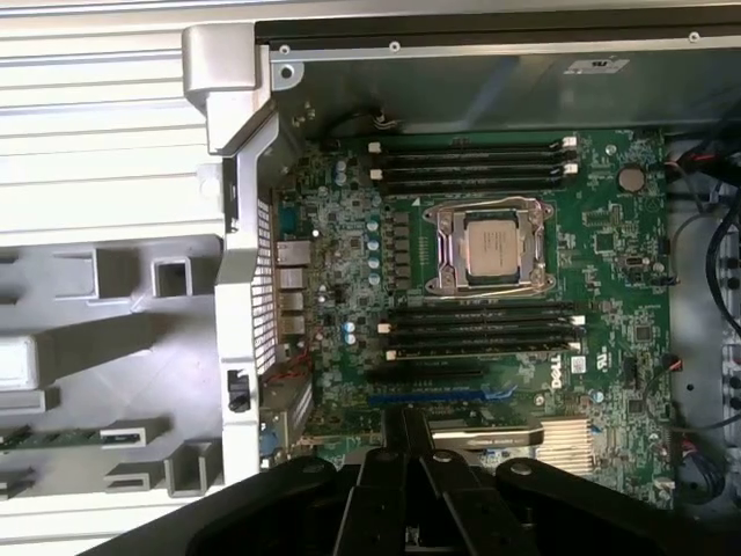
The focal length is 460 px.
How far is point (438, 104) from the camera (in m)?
0.299
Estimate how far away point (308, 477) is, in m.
0.097
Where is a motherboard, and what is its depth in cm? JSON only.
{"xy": [475, 278], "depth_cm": 35.2}
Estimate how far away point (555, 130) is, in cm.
35.6
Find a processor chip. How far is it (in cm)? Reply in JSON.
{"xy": [490, 238], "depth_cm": 35.0}
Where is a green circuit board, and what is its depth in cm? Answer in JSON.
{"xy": [606, 232], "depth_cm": 35.5}
